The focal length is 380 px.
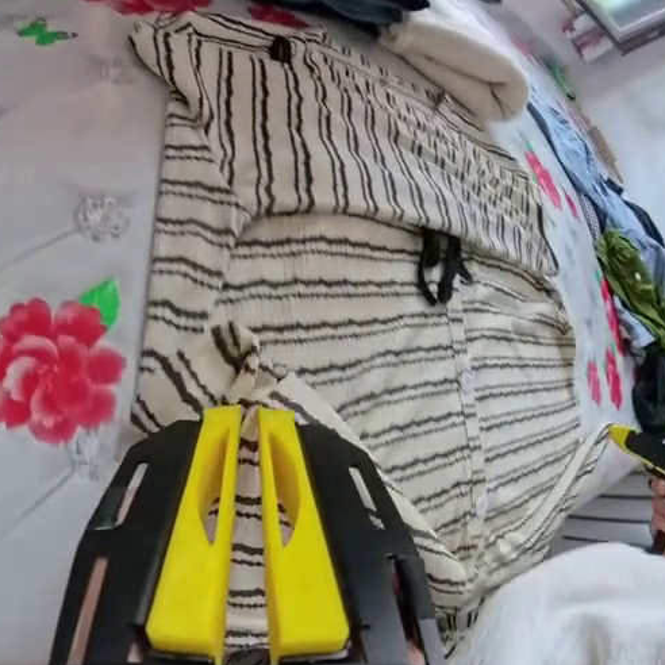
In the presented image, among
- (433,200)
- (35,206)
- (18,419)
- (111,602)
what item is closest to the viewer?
(111,602)

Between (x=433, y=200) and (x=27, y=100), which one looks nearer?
(x=27, y=100)

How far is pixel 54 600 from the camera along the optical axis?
12.7 cm

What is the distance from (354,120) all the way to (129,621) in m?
0.413

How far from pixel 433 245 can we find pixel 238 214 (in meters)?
0.192

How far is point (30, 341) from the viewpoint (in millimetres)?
167

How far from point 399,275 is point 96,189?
247mm

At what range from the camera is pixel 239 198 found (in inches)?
10.06

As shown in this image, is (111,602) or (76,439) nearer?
(111,602)

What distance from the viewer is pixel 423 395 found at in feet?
1.048

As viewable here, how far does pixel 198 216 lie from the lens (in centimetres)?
23.8

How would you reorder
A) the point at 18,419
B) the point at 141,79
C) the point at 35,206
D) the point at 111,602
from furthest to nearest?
the point at 141,79 > the point at 35,206 > the point at 18,419 > the point at 111,602

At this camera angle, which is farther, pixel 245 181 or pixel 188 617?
pixel 245 181

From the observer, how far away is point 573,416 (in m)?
0.515

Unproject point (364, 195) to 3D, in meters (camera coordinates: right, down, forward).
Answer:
(0.028, -0.111, 0.306)

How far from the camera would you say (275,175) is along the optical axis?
10.78 inches

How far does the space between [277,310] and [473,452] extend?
0.224m

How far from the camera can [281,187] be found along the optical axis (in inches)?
10.69

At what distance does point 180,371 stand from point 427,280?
0.242m

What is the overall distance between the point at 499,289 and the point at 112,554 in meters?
0.453

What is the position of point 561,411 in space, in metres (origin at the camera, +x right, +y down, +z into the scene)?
(0.328, 0.095, 0.489)

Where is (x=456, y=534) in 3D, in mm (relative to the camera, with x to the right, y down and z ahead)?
(118, 172, 302)

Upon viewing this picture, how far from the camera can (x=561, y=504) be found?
422 mm
